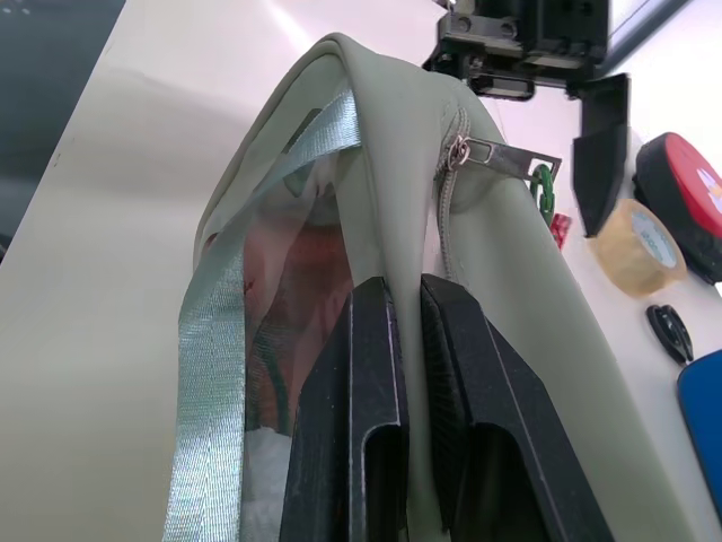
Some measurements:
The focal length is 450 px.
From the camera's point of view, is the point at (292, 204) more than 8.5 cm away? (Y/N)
Y.
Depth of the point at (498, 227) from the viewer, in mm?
About 116 mm.
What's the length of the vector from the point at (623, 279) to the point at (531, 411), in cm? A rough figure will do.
About 47 cm.
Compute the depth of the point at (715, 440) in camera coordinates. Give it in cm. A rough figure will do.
About 38 cm.
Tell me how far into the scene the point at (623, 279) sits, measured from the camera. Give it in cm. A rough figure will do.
About 46 cm.
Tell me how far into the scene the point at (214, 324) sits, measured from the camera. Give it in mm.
About 132 mm.
